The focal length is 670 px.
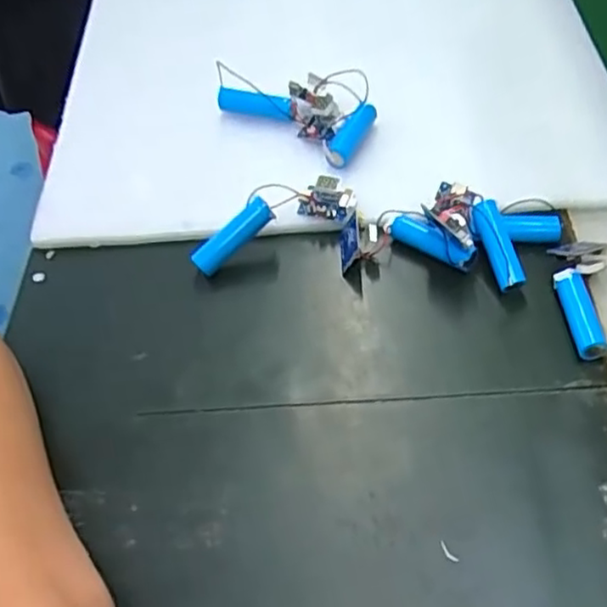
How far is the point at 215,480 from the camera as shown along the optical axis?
0.297m

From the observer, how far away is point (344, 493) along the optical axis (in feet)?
0.934

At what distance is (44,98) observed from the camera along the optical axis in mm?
1073

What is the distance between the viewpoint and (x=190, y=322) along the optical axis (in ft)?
1.198

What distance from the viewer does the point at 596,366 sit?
31.5 centimetres

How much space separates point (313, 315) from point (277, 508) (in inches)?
4.39

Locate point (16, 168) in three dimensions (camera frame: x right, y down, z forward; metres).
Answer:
(-0.713, -0.320, 1.862)

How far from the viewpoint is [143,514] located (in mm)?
290

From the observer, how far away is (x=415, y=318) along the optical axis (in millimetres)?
353

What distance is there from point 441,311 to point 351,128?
134 mm

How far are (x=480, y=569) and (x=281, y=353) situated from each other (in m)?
0.146

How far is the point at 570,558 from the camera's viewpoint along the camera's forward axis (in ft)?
0.826

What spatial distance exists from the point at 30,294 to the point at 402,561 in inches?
10.07

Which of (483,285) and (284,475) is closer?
(284,475)

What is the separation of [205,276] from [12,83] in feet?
2.626

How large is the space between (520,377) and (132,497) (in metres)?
0.189

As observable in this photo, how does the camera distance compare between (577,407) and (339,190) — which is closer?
(577,407)

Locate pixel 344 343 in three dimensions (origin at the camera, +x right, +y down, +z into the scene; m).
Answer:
(0.022, 0.022, 0.343)

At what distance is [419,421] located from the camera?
306mm

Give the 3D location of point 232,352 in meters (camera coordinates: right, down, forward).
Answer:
(-0.035, 0.027, 0.345)
